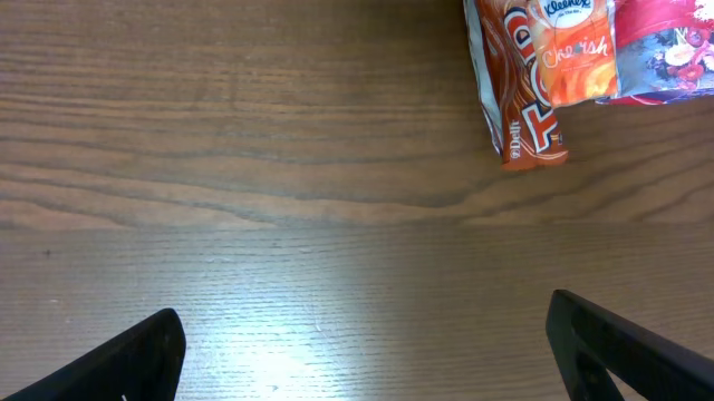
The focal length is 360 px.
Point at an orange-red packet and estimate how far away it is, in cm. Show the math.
Position in the image: (569, 22)
Opposite edges: (536, 54), (614, 49)
Size in the image = √((614 − 536)² + (54 − 49)²) = 78 px
True size ≈ 5.1 cm
Distance = focal length × true size ÷ size in the image = 360 × 5.1 ÷ 78 = 23.5 cm
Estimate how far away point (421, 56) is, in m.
0.261
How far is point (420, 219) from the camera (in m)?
0.275
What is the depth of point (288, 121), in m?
0.258
